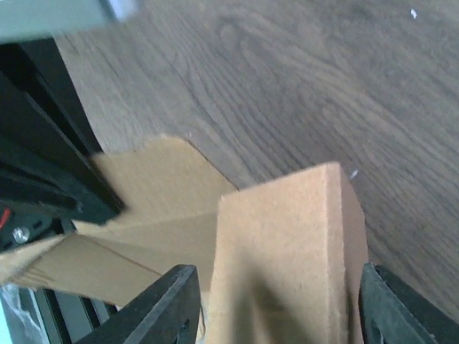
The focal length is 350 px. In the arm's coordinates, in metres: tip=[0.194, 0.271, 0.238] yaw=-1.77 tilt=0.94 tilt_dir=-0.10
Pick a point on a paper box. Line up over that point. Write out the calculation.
Paper box: at (170, 188)
Going straight down, the gripper lands at: (280, 286)
Gap right in the picture ≈ -0.052 m
Gap up in the picture ≈ 0.045 m
Picture right, in the arm's axes = (cos(yaw), sin(yaw)) = (cos(-1.77), sin(-1.77)) = (-0.198, -0.980)
Picture up, in the arm's axes = (-sin(yaw), cos(yaw)) = (0.980, -0.198)
Move = gap right × picture right + gap up × picture up = -0.052 × (-0.198, -0.980) + 0.045 × (0.980, -0.198) = (0.054, 0.042) m
New position = tip + move = (0.194, 0.271) + (0.054, 0.042) = (0.248, 0.313) m
Length of the move = √(0.054² + 0.042²) = 0.068 m
Lined up before the move (within 0.02 m)? 0.068 ≥ 0.02, so no
